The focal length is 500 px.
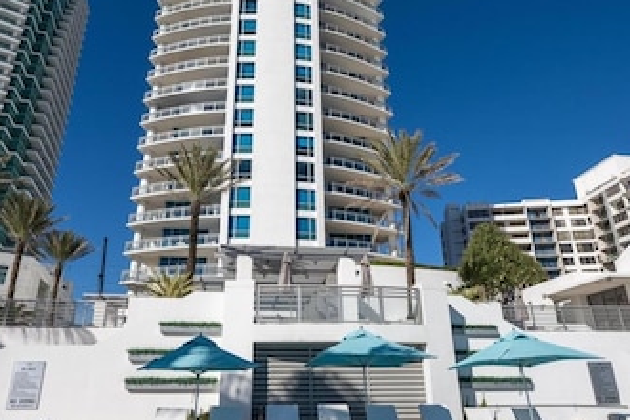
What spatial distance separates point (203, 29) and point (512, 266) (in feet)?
112

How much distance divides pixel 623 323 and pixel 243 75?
33892 mm

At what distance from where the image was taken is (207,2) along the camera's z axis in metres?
46.2

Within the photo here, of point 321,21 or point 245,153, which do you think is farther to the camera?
point 321,21

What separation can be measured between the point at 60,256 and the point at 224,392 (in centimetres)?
2855

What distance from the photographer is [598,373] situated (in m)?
15.6

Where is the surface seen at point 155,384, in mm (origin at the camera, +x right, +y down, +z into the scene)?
(-4562, 4924, 14021)

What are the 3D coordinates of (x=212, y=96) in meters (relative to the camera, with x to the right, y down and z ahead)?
(-9.34, -10.33, 44.15)

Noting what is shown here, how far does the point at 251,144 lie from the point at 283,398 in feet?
95.1

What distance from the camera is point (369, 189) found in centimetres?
4285

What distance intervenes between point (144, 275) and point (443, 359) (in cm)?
3003

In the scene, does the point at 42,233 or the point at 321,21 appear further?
the point at 321,21

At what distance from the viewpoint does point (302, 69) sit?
43499 mm

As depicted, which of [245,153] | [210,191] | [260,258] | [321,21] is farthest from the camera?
[321,21]

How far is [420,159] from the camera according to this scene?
25.1 m

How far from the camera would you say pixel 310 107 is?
42.3 m

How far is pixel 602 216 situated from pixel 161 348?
82530 millimetres

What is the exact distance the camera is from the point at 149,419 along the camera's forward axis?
1395 centimetres

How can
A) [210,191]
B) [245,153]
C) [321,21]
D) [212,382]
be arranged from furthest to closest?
[321,21] > [245,153] > [210,191] > [212,382]

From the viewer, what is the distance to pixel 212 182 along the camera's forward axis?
3413cm

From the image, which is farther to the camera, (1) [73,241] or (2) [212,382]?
(1) [73,241]

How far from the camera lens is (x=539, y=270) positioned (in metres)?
37.2

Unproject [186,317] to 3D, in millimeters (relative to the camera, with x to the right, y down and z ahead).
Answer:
(-4034, 3307, 15293)
